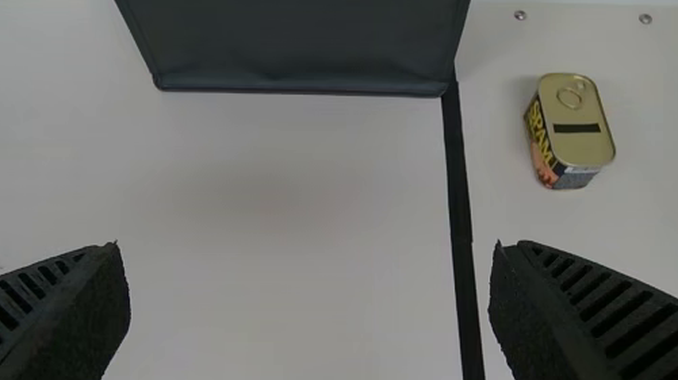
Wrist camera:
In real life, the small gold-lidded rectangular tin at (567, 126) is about 0.107 meters long.
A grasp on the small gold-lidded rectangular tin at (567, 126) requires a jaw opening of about 0.066 meters.
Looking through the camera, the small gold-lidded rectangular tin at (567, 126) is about 0.466 meters away.
